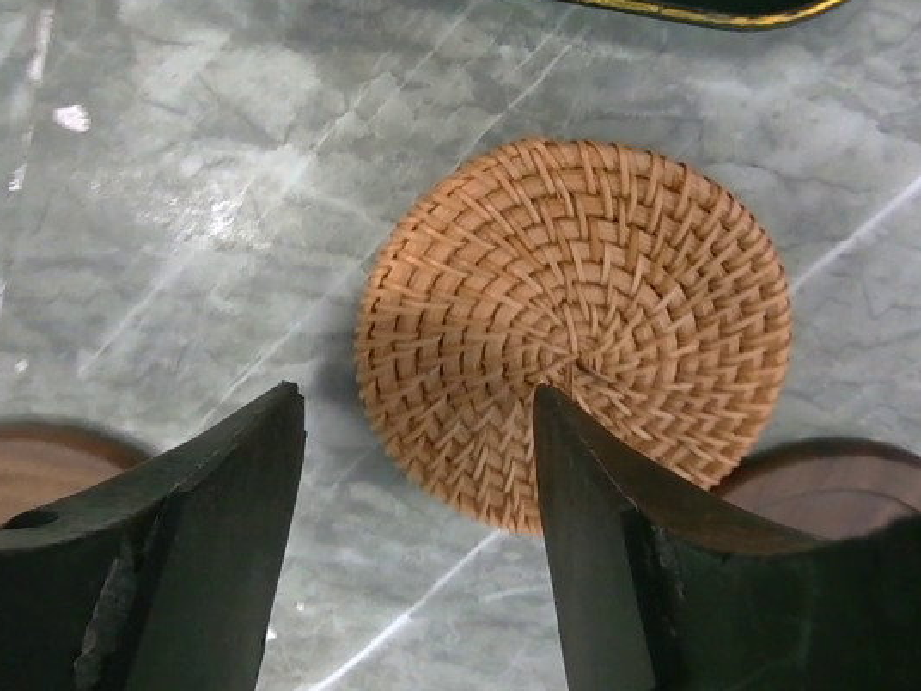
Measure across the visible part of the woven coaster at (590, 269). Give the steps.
Real size ≈ 9.6 cm
Opposite edges: (359, 381), (783, 270)
Size in pixels = sqrt((783 - 359)^2 + (381 - 270)^2) = 438 px
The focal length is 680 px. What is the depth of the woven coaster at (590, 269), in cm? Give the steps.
Depth = focal length * real size / size in pixels = 680 * 9.6 / 438 = 14.9 cm
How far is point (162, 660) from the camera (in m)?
0.076
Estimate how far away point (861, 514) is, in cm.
16.8
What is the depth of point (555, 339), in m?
0.150
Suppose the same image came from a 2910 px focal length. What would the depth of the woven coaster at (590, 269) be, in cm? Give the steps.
Depth = focal length * real size / size in pixels = 2910 * 9.6 / 438 = 63.8 cm
